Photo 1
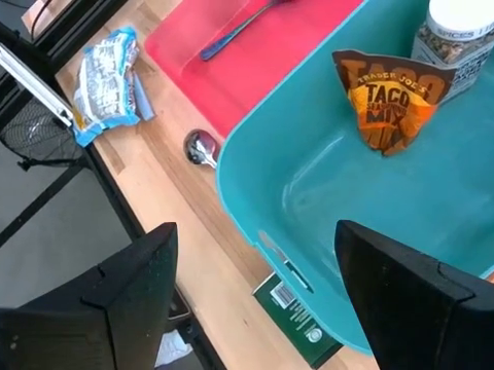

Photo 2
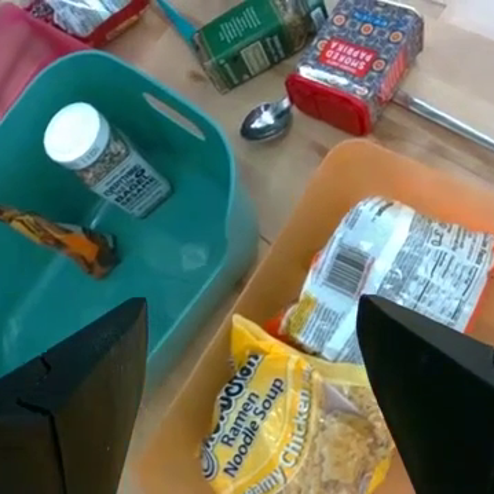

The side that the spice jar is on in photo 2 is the left.
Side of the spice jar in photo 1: right.
